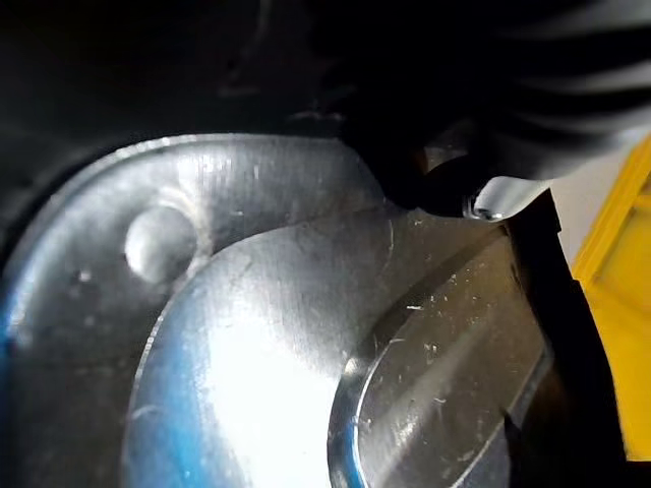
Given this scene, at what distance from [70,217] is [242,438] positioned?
60 millimetres

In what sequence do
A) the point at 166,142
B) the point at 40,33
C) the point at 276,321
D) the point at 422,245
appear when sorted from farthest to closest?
1. the point at 422,245
2. the point at 276,321
3. the point at 166,142
4. the point at 40,33

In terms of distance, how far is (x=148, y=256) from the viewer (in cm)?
6.4

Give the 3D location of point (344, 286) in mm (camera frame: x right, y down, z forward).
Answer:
(3, 11, 98)

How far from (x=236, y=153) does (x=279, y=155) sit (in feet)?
0.061

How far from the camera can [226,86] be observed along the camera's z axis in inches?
2.44

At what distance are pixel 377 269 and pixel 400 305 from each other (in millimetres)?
14

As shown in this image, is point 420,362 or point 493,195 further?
point 420,362

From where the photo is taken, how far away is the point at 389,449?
0.324 feet

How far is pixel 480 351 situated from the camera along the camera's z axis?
12.2 centimetres

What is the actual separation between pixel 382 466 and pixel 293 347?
5.2cm

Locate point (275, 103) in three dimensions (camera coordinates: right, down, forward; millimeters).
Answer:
(-16, -39, 81)

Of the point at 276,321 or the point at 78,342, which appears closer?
the point at 78,342

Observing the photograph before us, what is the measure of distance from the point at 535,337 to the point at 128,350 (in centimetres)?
16.3

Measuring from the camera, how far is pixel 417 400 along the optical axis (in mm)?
109

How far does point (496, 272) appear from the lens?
12.4 cm

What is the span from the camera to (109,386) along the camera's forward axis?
2.36 inches

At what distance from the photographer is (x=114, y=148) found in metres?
0.059

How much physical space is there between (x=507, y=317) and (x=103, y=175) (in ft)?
0.472

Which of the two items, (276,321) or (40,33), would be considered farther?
(276,321)

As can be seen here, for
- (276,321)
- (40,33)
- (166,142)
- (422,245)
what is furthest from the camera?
(422,245)

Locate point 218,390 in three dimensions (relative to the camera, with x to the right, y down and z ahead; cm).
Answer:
(-2.7, 3.2, 7.0)

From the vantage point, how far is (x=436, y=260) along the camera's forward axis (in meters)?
0.108
